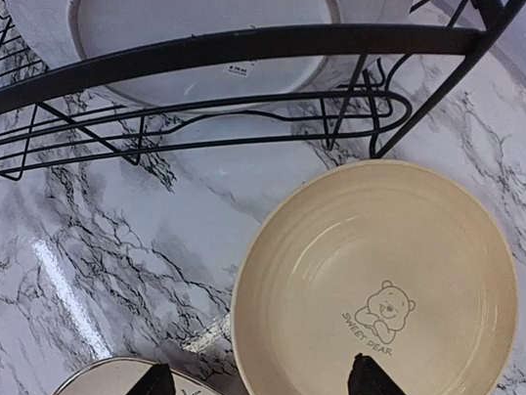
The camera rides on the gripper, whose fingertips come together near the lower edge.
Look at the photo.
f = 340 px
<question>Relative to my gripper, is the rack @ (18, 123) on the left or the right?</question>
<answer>left</answer>
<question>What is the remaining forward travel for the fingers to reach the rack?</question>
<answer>23.0 cm</answer>
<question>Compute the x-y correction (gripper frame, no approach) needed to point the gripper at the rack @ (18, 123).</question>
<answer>24.6 cm to the left and 4.1 cm up</answer>
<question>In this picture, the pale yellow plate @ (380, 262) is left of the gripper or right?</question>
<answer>right</answer>
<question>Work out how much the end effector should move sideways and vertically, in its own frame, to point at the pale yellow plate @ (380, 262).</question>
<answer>8.4 cm to the right and 4.2 cm down</answer>
